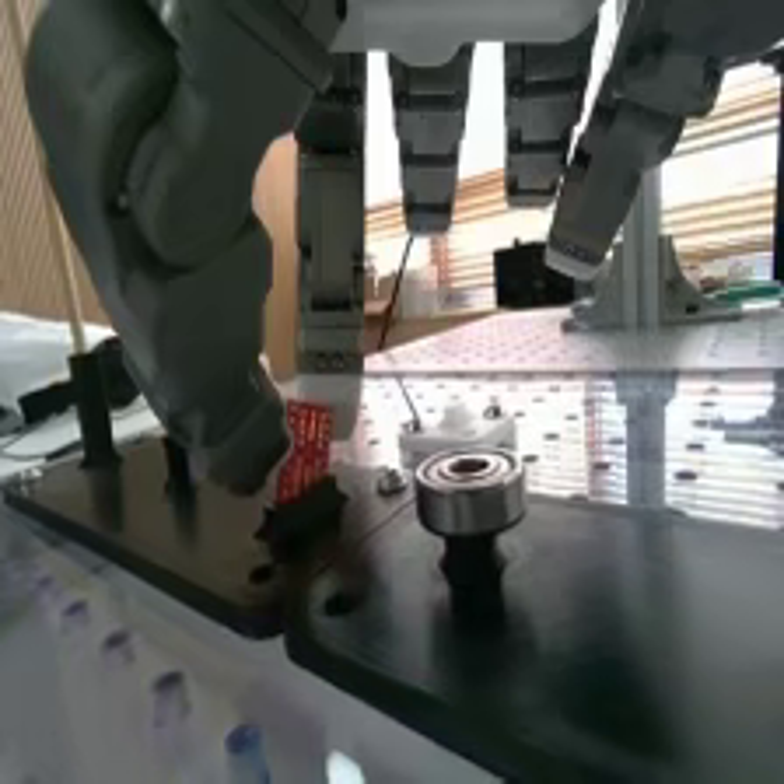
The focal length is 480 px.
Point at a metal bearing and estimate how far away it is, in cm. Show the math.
Location: (467, 491)
Edge pixels: (418, 491), (523, 491)
Size in pixels = 523 - 418 = 105 px
Physical size ≈ 2.2 cm
Depth = focal length × physical size / size in pixels = 480 × 2.2 / 105 = 10.1 cm
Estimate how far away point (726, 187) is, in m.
2.144
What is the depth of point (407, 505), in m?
0.141
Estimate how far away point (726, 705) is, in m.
0.066
